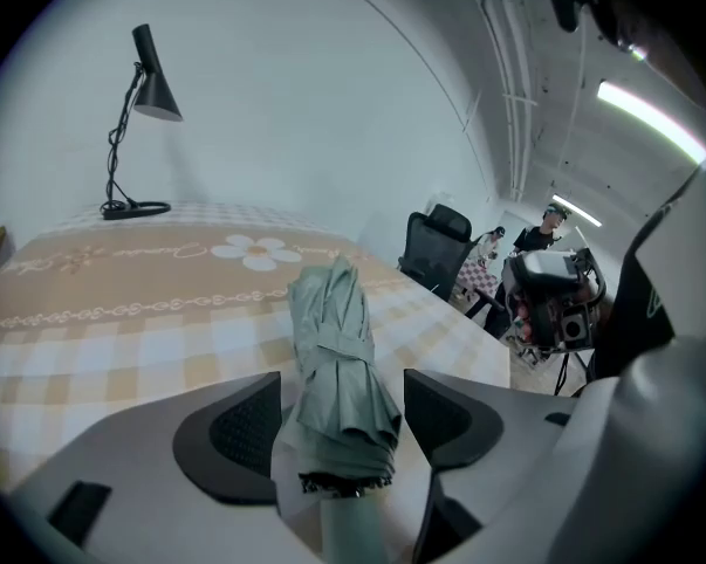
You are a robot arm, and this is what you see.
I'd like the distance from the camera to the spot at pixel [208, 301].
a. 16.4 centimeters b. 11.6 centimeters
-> a.
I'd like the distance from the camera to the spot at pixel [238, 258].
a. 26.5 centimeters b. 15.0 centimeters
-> a.
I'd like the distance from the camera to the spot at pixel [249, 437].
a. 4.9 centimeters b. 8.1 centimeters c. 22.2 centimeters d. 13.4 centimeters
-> a.
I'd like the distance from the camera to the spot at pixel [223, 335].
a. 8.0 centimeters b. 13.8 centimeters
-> b.
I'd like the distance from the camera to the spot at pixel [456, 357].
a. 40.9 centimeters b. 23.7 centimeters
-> b.
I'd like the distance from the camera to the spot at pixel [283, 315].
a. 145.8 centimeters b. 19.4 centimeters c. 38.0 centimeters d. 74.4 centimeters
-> b.
